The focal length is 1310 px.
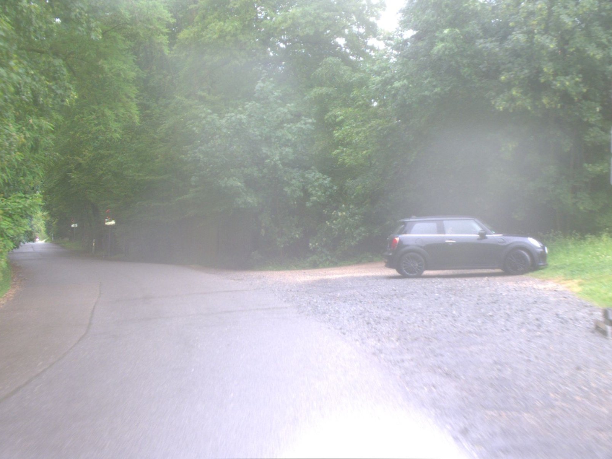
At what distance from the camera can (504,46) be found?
3525 cm

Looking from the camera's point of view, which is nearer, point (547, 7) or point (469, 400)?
point (469, 400)

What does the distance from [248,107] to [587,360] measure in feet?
112

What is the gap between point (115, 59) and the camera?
3621 cm

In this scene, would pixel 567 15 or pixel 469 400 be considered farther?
pixel 567 15

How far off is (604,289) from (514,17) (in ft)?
47.5

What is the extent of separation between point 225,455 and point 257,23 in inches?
1555

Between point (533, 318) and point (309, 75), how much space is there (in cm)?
2999

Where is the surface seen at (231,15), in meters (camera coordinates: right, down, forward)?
(-2.70, -7.75, 47.70)

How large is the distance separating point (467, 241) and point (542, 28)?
7202 millimetres

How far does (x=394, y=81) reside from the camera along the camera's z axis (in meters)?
37.8

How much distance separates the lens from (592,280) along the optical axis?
25553mm

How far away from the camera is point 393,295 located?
82.1 feet

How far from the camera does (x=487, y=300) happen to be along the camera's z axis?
71.8 ft

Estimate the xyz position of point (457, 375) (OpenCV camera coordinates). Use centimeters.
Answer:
(140, 135, 1213)

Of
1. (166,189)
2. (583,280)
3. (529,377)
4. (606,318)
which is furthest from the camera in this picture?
(166,189)

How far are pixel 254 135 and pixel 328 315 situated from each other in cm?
2237

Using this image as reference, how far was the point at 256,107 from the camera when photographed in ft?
154

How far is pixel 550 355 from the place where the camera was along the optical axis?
1357cm

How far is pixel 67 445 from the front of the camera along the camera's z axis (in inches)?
351

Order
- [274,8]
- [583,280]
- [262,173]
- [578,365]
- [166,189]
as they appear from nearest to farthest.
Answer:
[578,365], [583,280], [262,173], [274,8], [166,189]

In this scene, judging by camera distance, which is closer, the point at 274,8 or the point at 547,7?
the point at 547,7

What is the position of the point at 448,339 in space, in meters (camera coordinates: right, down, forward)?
(1.70, 1.31, 15.68)
